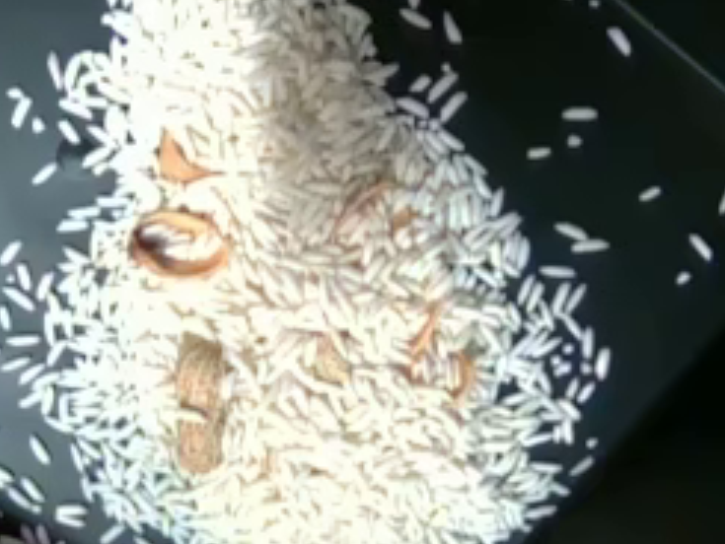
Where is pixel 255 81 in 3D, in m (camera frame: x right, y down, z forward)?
(-0.020, -0.035, 0.178)

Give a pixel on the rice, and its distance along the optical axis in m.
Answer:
[306,326], 0.189 m

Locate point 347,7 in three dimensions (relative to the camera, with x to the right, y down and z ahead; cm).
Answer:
(-0.3, -4.8, 17.7)

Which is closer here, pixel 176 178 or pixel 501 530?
pixel 176 178

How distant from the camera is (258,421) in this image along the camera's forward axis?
0.635ft

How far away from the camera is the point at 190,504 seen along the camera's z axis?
199mm

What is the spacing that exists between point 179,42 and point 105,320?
0.06m

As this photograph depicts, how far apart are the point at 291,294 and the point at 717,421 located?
88 millimetres

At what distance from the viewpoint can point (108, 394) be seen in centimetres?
19.1

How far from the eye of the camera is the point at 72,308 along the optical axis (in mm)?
187

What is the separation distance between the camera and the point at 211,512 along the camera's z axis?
20.0 centimetres

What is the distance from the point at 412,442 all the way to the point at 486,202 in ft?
0.17

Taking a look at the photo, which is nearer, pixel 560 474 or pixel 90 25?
pixel 90 25

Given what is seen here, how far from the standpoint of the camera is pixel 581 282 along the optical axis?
7.70 inches

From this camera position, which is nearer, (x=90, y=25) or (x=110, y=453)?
(x=90, y=25)

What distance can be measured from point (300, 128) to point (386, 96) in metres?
0.02

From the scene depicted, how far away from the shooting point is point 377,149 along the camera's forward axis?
183 millimetres

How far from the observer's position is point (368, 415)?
19.5cm
